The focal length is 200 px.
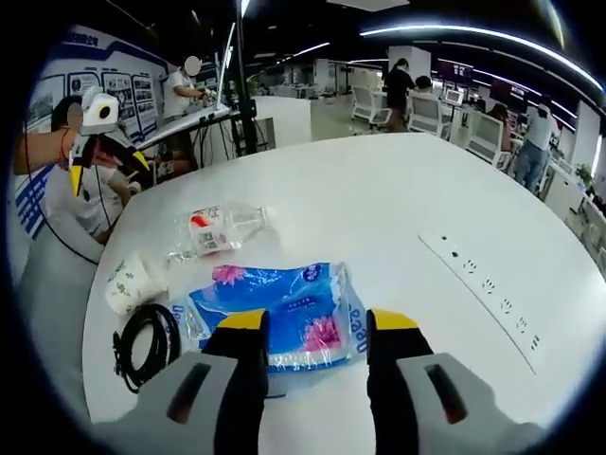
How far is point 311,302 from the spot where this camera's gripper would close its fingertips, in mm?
24

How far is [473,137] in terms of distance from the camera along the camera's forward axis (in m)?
1.562

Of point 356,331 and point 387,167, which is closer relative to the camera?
point 356,331

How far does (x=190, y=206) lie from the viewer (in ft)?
1.142

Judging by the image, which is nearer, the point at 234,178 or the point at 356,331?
the point at 356,331

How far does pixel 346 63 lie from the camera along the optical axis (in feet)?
13.943

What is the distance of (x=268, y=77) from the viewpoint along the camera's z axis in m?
4.320

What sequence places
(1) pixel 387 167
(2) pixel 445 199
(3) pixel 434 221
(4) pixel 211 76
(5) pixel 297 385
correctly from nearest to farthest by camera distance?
(5) pixel 297 385, (3) pixel 434 221, (2) pixel 445 199, (1) pixel 387 167, (4) pixel 211 76

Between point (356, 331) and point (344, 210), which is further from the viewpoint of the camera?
point (344, 210)

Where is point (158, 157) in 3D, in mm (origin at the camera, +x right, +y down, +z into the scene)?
(-1360, -551, 1298)

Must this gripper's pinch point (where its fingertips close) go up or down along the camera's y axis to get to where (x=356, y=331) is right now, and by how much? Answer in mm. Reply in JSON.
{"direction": "down", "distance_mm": 39}

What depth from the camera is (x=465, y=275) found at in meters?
0.201

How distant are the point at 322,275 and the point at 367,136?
604 millimetres

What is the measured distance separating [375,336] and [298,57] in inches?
241.84

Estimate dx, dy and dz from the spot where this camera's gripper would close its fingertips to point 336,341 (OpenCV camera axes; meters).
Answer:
(0.007, 0.043, 0.013)

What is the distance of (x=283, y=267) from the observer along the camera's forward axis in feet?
0.766

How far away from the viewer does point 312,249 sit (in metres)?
0.255

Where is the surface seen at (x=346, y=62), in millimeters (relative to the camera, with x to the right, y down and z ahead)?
(907, -4444, 4252)

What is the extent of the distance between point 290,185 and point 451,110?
3474 millimetres

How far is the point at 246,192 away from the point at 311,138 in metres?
1.826

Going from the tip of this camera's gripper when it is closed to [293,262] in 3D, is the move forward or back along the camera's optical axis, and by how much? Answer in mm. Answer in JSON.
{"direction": "forward", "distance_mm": 112}

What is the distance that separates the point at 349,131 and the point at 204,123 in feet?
10.926

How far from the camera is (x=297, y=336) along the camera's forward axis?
0.481ft

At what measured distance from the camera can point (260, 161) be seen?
0.494 metres

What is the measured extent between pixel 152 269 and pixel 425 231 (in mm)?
420

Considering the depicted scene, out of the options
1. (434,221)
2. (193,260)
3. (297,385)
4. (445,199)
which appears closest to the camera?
(297,385)

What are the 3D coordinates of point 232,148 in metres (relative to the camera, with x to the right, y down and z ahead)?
(-0.749, -0.667, 1.654)
